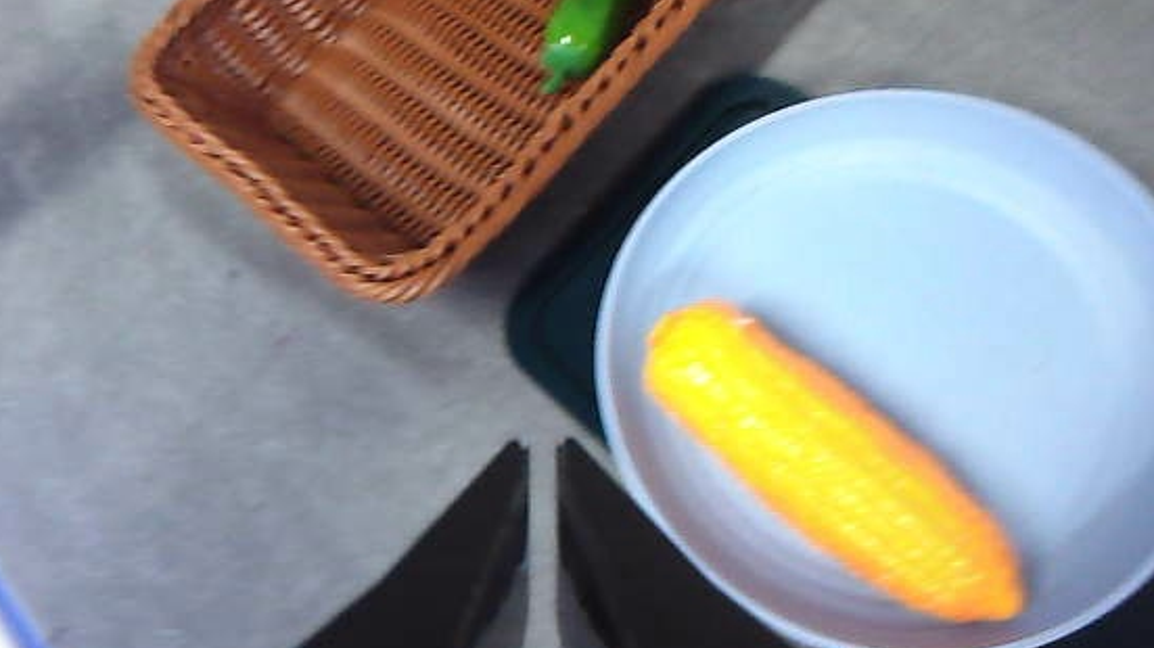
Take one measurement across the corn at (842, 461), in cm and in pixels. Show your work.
Physical size ≈ 4.5 cm
Edges: (792, 523), (881, 415)
Size in the image = √((881 − 792)² + (523 − 415)²) = 140 px
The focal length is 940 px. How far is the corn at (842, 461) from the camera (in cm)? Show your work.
Depth = focal length × physical size / size in the image = 940 × 4.5 / 140 = 30.2 cm
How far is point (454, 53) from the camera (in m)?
0.437
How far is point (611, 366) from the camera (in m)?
0.340
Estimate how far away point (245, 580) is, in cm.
36.7
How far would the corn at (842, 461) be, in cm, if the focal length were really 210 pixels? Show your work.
Depth = focal length × physical size / size in the image = 210 × 4.5 / 140 = 6.8 cm
